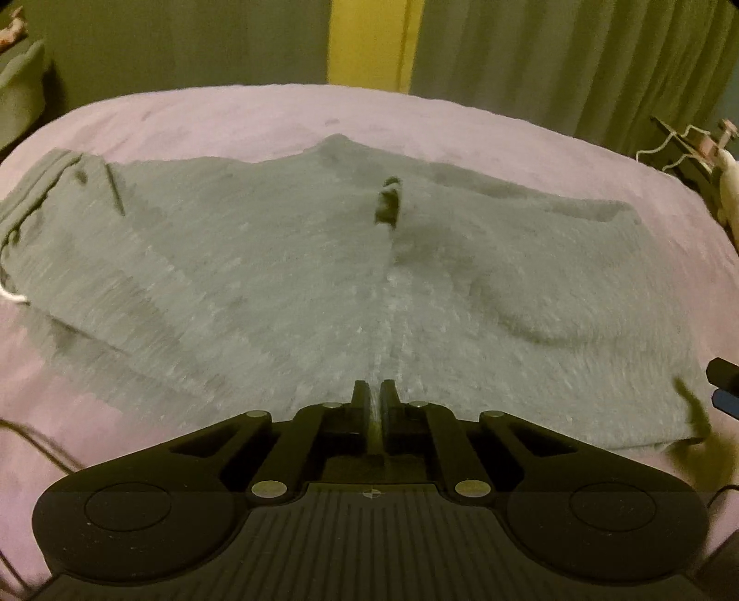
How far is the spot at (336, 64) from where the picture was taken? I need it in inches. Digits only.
36.2

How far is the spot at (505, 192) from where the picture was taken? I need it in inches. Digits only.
11.1

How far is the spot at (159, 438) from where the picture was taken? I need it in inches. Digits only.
5.8

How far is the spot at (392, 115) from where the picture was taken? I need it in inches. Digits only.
16.1

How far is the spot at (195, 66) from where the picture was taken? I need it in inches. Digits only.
34.3

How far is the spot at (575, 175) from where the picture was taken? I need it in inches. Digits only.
16.0

